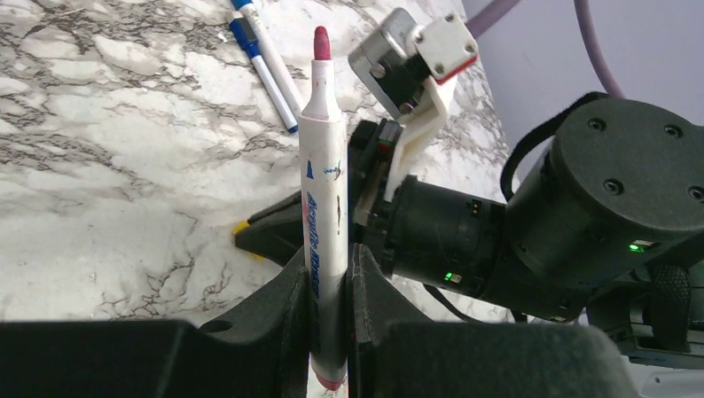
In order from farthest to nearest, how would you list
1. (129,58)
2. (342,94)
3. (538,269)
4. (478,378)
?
1. (342,94)
2. (129,58)
3. (538,269)
4. (478,378)

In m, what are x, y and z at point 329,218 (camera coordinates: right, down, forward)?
(-0.006, 0.005, 0.102)

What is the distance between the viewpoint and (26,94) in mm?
205

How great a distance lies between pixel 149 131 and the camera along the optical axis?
0.818 feet

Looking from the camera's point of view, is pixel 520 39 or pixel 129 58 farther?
pixel 520 39

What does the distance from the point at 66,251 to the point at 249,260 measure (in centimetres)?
11.1

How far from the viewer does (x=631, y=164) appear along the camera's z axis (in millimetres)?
129

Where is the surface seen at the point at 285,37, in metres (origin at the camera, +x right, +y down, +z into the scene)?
(-0.064, -0.157, 0.375)

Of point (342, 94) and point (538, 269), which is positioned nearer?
point (538, 269)

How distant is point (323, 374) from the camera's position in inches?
4.64

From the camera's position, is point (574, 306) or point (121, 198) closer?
point (574, 306)

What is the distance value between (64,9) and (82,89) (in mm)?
52

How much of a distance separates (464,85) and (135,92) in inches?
22.99

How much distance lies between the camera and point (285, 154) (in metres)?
0.331

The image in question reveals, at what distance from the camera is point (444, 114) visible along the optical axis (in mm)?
157

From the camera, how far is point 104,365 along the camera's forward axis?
31 mm

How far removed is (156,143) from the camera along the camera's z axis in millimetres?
250

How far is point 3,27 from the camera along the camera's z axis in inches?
8.13

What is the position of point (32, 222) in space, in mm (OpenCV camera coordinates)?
(-162, 12, 192)

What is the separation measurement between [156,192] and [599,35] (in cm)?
81.1

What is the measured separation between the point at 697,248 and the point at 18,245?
30.3 centimetres

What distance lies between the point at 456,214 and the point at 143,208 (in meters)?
0.185

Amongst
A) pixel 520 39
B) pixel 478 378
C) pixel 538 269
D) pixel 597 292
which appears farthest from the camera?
pixel 520 39
